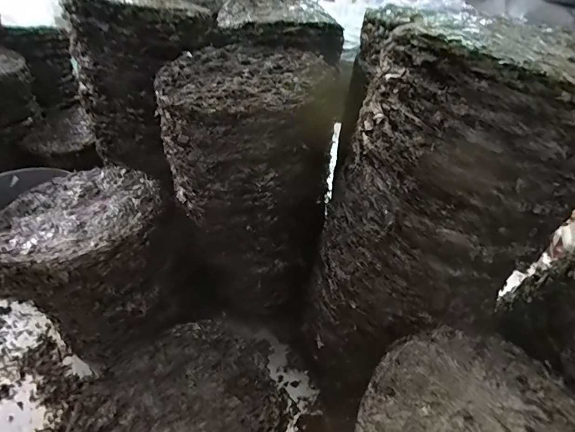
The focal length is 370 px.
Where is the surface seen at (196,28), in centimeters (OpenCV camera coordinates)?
(-12.4, -25.5, 50.4)

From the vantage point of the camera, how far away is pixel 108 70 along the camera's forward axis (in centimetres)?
50.4

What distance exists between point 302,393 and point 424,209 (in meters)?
0.319

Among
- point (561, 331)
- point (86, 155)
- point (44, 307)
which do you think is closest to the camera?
point (561, 331)

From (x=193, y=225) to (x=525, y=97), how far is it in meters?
0.369

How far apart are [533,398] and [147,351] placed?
0.393 m

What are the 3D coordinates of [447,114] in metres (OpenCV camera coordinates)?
(0.109, -0.069, 0.253)

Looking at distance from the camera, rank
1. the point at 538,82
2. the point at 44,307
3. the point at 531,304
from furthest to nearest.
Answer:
the point at 44,307
the point at 531,304
the point at 538,82

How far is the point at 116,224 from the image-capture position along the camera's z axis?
44.2cm

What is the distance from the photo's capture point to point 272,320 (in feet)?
1.852

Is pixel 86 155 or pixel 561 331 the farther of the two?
pixel 86 155

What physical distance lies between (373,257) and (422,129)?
0.432 ft

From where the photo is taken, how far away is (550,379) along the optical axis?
32.0 centimetres

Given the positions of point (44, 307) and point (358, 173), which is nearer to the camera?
point (358, 173)

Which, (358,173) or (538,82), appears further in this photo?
(358,173)

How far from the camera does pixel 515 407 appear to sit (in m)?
0.303

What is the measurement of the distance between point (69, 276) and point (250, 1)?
1.628 ft

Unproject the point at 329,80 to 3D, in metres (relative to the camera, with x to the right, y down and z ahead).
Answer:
(0.048, -0.154, 0.423)

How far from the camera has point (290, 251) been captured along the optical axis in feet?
1.643

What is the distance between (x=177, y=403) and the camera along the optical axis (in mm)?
395

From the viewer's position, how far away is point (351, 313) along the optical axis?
1.314 feet

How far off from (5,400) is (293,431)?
366 mm

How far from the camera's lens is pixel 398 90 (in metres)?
0.279
